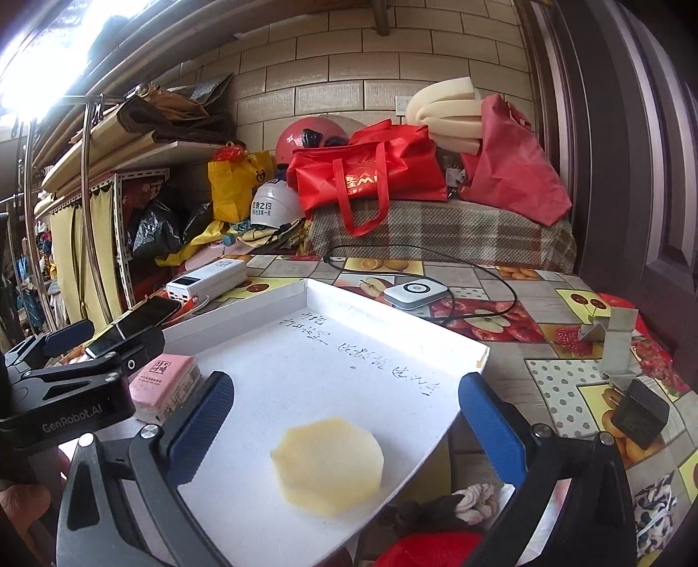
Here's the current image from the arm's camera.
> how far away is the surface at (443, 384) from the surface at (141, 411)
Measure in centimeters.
Roughly 26.2 cm.
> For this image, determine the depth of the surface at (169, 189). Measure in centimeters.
The camera is 84.0 cm from the surface at (169, 189).
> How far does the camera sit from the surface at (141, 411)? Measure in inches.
It's about 6.1 in away.
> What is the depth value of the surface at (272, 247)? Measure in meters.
The surface at (272, 247) sits about 0.736 m away.
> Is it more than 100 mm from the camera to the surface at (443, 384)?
yep
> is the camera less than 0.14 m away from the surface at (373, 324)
nope
